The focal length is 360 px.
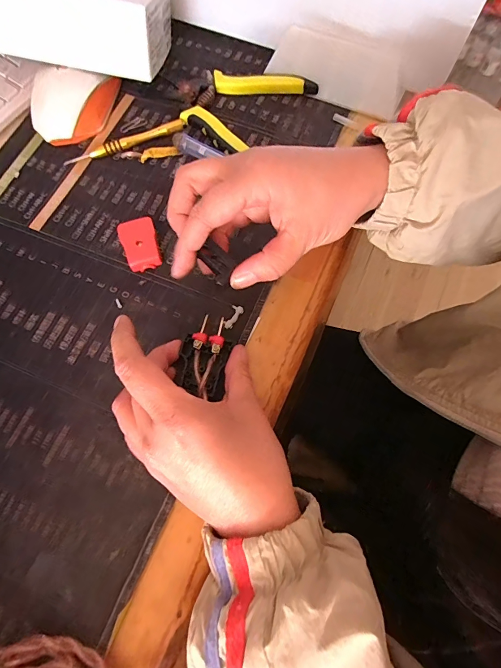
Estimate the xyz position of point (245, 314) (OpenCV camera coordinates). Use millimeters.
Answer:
(-4, -16, 287)

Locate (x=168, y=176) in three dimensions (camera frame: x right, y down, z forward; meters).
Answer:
(-0.075, -0.144, 0.331)

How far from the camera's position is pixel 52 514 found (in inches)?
9.68

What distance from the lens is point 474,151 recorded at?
21.8cm

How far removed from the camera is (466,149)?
21.7cm

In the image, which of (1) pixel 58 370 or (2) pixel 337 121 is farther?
(2) pixel 337 121

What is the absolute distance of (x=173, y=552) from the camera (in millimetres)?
237

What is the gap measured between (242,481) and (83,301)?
0.641ft

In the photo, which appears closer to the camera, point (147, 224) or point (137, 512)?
point (137, 512)

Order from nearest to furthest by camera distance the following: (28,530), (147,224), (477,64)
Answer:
(28,530) < (147,224) < (477,64)

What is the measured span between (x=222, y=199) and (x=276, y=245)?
44 mm

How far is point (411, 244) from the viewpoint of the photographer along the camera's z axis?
0.258 m

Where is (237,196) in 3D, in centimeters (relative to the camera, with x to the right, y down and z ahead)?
(-0.8, -8.2, 21.3)

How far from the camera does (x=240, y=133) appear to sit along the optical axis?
1.135ft

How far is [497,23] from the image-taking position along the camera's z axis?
1153 mm

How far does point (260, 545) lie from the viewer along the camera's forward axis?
0.185m

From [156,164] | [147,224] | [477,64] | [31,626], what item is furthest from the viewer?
[477,64]

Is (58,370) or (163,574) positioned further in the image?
(58,370)

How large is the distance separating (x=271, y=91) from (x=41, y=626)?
0.463 m

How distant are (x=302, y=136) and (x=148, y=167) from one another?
0.152 m

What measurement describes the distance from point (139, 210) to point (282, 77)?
0.627 ft

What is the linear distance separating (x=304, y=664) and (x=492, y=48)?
170.2 cm

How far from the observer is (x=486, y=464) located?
282mm
